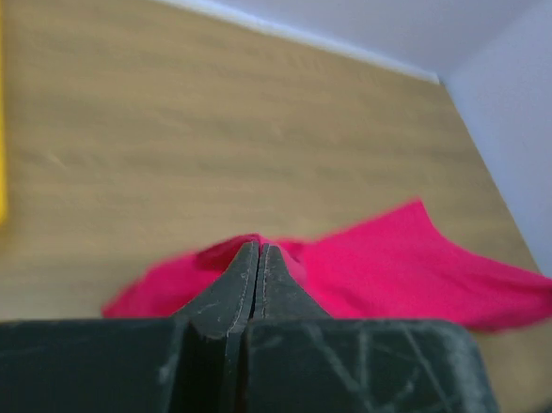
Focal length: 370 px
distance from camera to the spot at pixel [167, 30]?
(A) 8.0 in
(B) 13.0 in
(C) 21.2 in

C

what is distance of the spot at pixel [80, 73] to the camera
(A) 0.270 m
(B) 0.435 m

B

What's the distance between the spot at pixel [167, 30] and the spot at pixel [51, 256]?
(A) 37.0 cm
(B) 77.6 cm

A

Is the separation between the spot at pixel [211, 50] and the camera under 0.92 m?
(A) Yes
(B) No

A

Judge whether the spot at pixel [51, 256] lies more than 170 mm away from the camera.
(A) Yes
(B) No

A

